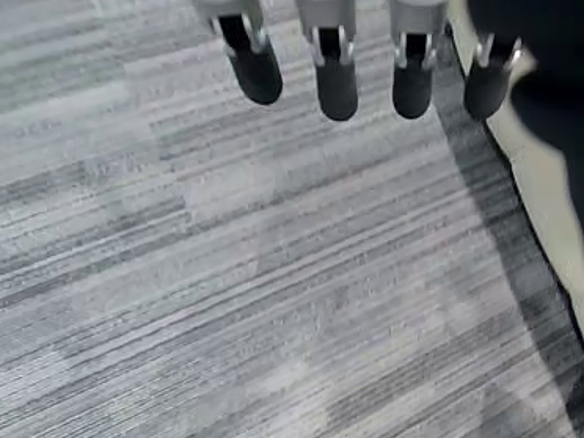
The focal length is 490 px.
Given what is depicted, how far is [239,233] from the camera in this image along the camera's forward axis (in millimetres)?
608

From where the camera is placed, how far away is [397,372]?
563 mm

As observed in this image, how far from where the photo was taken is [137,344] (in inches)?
22.51

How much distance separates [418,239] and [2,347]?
47.3cm

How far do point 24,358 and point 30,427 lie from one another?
7.1 centimetres

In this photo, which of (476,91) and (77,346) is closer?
(476,91)

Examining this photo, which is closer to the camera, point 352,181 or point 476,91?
point 476,91

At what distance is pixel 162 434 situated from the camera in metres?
0.544

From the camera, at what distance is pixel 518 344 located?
1.887 ft

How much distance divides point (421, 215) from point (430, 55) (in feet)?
1.554

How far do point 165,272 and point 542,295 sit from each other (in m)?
0.470

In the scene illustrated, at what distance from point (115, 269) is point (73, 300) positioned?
0.053m

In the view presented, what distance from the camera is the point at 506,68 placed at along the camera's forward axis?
146 millimetres

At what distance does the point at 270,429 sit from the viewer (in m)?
0.546

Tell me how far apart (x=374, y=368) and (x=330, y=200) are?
0.705 feet

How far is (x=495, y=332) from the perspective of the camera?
0.579 metres

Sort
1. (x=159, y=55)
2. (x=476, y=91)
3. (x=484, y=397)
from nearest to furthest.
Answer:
(x=476, y=91)
(x=484, y=397)
(x=159, y=55)

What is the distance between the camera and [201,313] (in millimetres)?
582

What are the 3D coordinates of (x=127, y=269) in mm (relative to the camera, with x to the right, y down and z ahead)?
(-180, 59, 596)

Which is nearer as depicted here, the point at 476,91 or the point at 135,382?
the point at 476,91

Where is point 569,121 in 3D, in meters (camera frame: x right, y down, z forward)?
(0.034, -0.012, 0.057)

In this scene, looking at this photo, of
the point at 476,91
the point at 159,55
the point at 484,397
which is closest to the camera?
the point at 476,91

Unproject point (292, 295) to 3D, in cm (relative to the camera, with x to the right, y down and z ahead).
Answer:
(0.1, 9.2, 58.8)
